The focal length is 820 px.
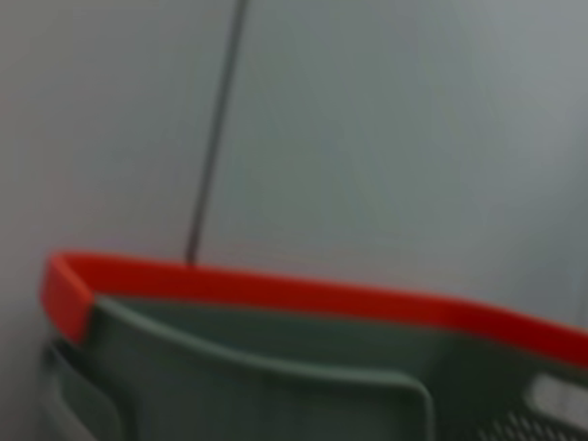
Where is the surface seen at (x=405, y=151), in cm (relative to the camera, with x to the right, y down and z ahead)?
(8.4, -5.3, 63.2)

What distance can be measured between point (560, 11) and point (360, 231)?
266 millimetres

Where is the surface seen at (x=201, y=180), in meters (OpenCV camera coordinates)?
(-0.061, -0.027, 0.540)

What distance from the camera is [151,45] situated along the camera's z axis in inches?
19.93

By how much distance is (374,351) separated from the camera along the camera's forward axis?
2.012 ft

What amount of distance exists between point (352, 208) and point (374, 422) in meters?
0.324

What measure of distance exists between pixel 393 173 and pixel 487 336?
14.2cm

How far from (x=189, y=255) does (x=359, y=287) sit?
133 mm

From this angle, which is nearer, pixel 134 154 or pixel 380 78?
pixel 134 154

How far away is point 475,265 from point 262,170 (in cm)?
22.7

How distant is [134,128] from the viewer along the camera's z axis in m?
0.506

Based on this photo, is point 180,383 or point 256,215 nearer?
point 180,383

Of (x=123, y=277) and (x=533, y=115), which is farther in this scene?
(x=533, y=115)

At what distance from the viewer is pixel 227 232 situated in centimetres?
55.3

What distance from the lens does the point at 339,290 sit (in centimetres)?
59.2

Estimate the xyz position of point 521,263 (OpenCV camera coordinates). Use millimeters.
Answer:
(194, 37, 726)

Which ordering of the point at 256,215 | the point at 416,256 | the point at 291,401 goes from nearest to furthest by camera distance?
the point at 291,401 → the point at 256,215 → the point at 416,256

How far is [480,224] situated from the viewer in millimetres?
691

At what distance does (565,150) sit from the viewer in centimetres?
73.7

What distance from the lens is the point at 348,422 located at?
0.293 metres

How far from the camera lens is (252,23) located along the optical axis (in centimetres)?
54.0

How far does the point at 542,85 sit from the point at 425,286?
20.1 cm

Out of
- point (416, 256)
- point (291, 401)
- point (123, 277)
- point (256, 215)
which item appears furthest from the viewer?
point (416, 256)
